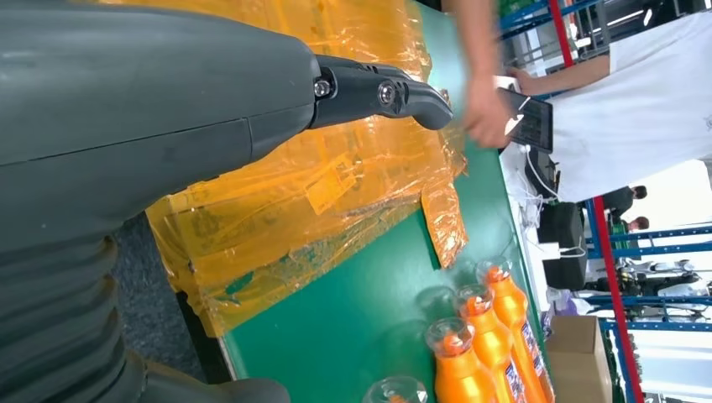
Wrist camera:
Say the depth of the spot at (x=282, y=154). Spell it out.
three hundred seventeen millimetres
